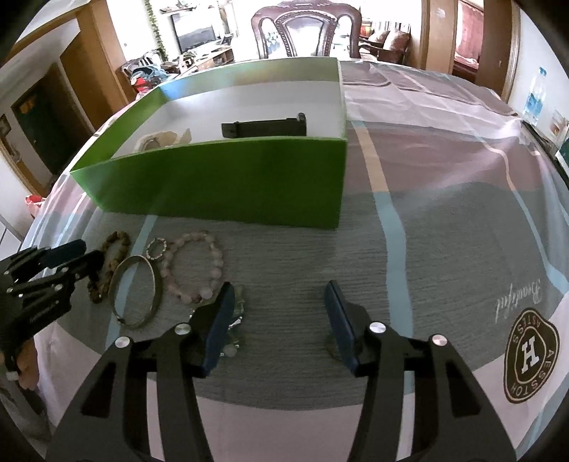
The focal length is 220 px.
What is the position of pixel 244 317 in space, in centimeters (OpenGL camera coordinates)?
(-2.2, -5.3, -12.6)

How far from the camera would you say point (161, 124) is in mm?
285

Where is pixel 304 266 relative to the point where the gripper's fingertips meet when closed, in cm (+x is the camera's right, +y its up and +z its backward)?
(1.4, 1.4, -1.1)

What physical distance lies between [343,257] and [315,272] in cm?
2.1

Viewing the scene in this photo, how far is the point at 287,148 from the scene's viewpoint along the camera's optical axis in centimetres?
10.0

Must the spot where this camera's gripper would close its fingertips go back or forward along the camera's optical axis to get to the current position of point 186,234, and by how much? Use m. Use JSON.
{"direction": "forward", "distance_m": 0.039}

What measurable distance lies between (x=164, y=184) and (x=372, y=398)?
0.17 metres

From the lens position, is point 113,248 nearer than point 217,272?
No

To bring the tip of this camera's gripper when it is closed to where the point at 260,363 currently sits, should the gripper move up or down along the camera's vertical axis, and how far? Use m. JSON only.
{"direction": "down", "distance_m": 0.039}

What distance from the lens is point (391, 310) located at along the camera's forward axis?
0.379 feet

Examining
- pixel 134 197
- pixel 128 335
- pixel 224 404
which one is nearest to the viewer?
pixel 224 404

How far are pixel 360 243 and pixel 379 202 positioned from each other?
4.3cm

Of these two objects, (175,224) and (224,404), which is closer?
(224,404)

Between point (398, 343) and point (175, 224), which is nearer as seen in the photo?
point (398, 343)

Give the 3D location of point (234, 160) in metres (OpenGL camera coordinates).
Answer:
(-0.025, 0.038, -0.113)

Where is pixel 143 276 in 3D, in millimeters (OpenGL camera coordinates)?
(-113, -37, -152)

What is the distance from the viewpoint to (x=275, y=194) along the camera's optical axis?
0.430ft

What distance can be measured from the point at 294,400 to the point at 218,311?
69 mm

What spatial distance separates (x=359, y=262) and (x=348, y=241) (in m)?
0.02

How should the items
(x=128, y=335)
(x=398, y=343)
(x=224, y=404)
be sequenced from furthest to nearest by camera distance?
(x=128, y=335) > (x=224, y=404) > (x=398, y=343)

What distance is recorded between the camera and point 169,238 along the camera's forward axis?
0.555 ft

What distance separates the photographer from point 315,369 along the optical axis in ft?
0.34

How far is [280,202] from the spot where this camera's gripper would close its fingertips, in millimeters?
56

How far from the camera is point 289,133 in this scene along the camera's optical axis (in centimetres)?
18.8

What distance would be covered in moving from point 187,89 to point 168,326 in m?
0.32

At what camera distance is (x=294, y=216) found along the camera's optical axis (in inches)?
5.78

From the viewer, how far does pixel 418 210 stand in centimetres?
15.1
